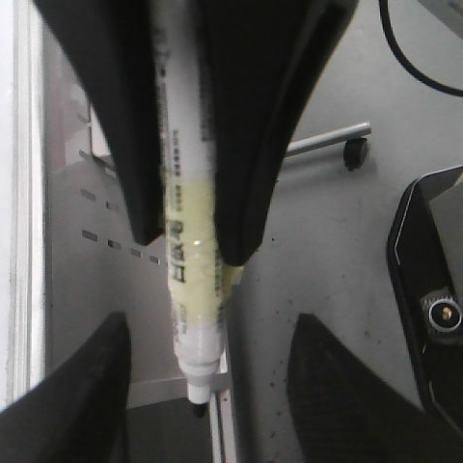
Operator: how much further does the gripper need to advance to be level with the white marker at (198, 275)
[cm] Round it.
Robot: 2 cm
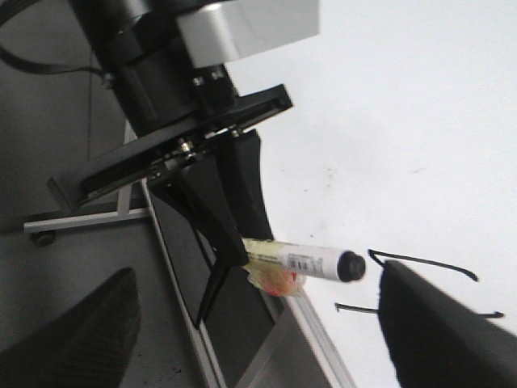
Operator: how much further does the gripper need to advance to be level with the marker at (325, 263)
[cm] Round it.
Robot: 6 cm
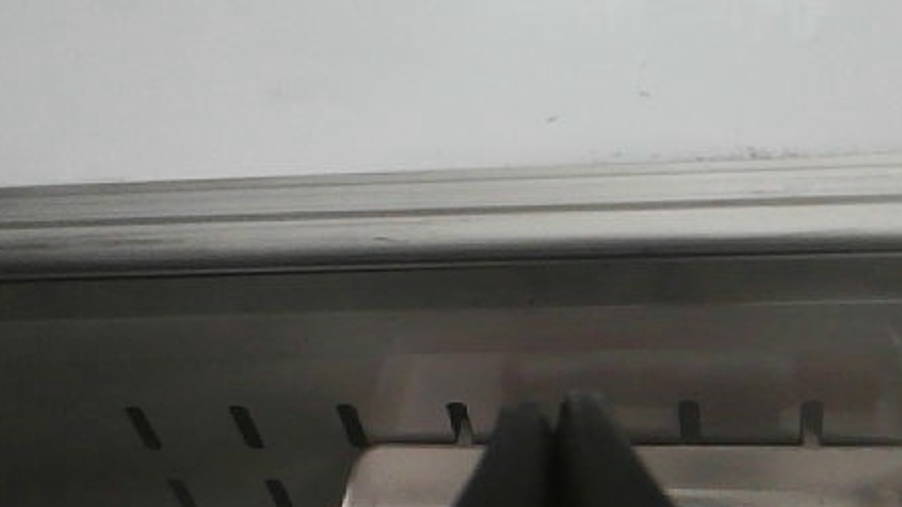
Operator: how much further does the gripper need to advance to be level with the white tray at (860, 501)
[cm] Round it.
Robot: 17 cm
